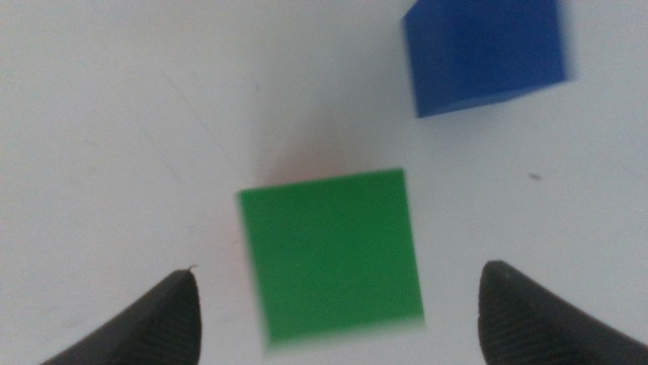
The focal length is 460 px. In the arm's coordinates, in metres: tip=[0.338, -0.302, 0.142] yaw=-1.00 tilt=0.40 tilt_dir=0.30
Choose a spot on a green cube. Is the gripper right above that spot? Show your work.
Green cube: pixel (332, 252)
Going straight down, the gripper lands at: (332, 277)
Gap right in the picture ≈ 0.000 m
Gap up in the picture ≈ 0.008 m
Picture right, in the arm's axes = (cos(yaw), sin(yaw)) = (cos(-1.00), sin(-1.00)) = (0.540, -0.841)
Picture up, in the arm's axes = (-sin(yaw), cos(yaw)) = (0.841, 0.540)
Move = gap right · picture right + gap up · picture up = 0.000 · (0.540, -0.841) + 0.008 · (0.841, 0.540) = (0.007, 0.004) m
New position = tip + move = (0.338, -0.302) + (0.007, 0.004) = (0.345, -0.298) m
Length of the move = √(0.007² + 0.004²) = 0.008 m
Lined up (within 0.02 m)? 0.008 < 0.02, so yes
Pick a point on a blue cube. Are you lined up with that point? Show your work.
Blue cube: pixel (484, 51)
Going straight down, the gripper lands at: (332, 277)
Gap right in the picture ≈ 0.069 m
Gap up in the picture ≈ 0.080 m
Picture right, in the arm's axes = (cos(yaw), sin(yaw)) = (cos(-1.00), sin(-1.00)) = (0.540, -0.841)
Picture up, in the arm's axes = (-sin(yaw), cos(yaw)) = (0.841, 0.540)
Move = gap right · picture right + gap up · picture up = 0.069 · (0.540, -0.841) + 0.080 · (0.841, 0.540) = (0.105, -0.015) m
New position = tip + move = (0.338, -0.302) + (0.105, -0.015) = (0.443, -0.317) m
Length of the move = √(0.105² + (-0.015)²) = 0.106 m
Lined up (within 0.02 m)? 0.106 ≥ 0.02, so no
